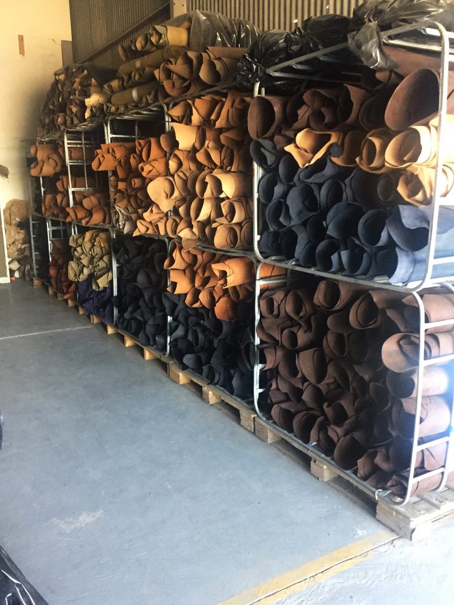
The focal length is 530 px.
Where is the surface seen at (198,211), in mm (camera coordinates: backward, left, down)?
(-3691, 201, -635)

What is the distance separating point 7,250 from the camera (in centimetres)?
875

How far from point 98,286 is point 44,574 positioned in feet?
12.4

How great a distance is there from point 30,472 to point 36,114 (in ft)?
24.8

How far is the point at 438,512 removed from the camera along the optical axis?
7.99 feet

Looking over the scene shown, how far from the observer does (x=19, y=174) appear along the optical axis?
9108 millimetres

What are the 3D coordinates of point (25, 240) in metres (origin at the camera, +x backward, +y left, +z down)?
(-8.89, 3.39, -1.05)

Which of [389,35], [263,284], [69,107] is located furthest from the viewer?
[69,107]

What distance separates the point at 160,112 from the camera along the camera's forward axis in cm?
487

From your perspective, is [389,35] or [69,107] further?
[69,107]

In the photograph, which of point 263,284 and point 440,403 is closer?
point 440,403

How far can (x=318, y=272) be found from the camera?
2.66 metres

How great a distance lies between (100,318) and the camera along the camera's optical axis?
5.78m

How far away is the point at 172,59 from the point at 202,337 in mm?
2167

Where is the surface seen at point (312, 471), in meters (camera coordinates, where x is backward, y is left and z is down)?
(-2.94, -0.48, 0.95)

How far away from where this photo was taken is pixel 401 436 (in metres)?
2.43

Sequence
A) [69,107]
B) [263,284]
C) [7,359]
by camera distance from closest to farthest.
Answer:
[263,284] → [7,359] → [69,107]

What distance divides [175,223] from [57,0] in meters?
6.81

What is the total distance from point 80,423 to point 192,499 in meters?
1.23

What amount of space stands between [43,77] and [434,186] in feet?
28.2

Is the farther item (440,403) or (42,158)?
(42,158)

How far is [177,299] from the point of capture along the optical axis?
4.24 meters

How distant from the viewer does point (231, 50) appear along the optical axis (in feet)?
12.1
